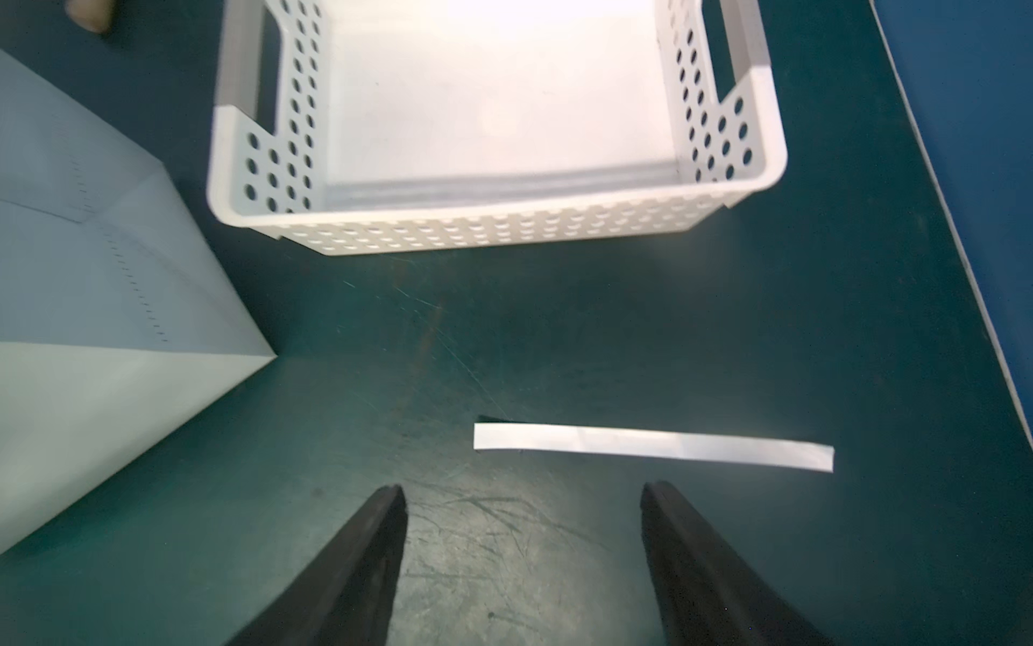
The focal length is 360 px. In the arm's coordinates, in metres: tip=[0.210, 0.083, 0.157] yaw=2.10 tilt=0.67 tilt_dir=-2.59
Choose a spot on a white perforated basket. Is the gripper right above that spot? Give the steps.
White perforated basket: at (503, 224)
Going straight down, the gripper lands at: (527, 441)
Error right in the picture: about -0.014 m
Error up in the picture: about 0.121 m
Picture right, in the arm's axes = (cos(yaw), sin(yaw)) = (cos(2.10), sin(2.10)) = (-0.505, 0.863)
Picture up, in the arm's axes = (-sin(yaw), cos(yaw)) = (-0.863, -0.505)
Move = error right * picture right + error up * picture up = -0.014 * (-0.505, 0.863) + 0.121 * (-0.863, -0.505) = (-0.097, -0.073) m
Target = tip + move = (0.210, 0.083) + (-0.097, -0.073) = (0.113, 0.010) m
Distance to move = sqrt((-0.097)^2 + (-0.073)^2) = 0.121 m
Lined up (within 0.02 m)? 0.121 >= 0.02, so no
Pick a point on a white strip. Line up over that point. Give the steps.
White strip: at (654, 447)
Going straight down, the gripper lands at: (527, 441)
Error right in the picture: about 0.086 m
Error up in the picture: about -0.004 m
Picture right, in the arm's axes = (cos(yaw), sin(yaw)) = (cos(2.10), sin(2.10)) = (-0.505, 0.863)
Picture up, in the arm's axes = (-sin(yaw), cos(yaw)) = (-0.863, -0.505)
Move = error right * picture right + error up * picture up = 0.086 * (-0.505, 0.863) + (-0.004) * (-0.863, -0.505) = (-0.040, 0.076) m
Target = tip + move = (0.210, 0.083) + (-0.040, 0.076) = (0.170, 0.159) m
Distance to move = sqrt((-0.040)^2 + 0.076^2) = 0.086 m
Lined up to begin with (within 0.02 m)? 0.086 >= 0.02, so no
